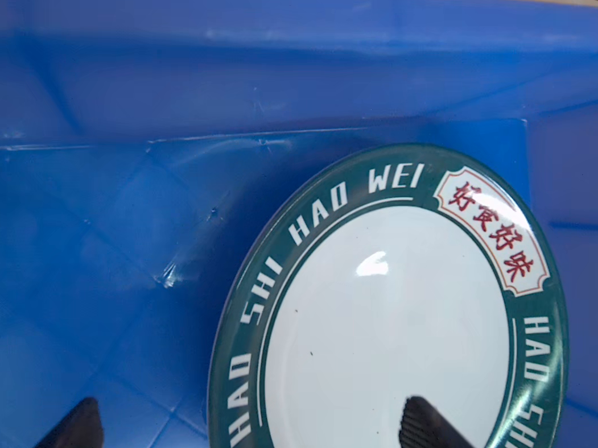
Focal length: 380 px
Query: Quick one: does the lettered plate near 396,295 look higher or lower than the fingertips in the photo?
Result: Higher.
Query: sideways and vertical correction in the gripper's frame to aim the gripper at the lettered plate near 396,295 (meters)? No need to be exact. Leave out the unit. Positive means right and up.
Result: [0.07, -0.03]
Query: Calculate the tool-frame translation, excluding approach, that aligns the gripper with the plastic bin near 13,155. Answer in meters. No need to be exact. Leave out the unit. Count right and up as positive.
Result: [-0.09, 0.04]
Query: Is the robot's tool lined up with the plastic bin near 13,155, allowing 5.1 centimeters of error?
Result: No.
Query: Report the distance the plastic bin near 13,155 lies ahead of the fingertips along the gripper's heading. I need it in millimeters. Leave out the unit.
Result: 73
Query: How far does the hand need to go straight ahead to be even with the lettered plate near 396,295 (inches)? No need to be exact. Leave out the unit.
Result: 3
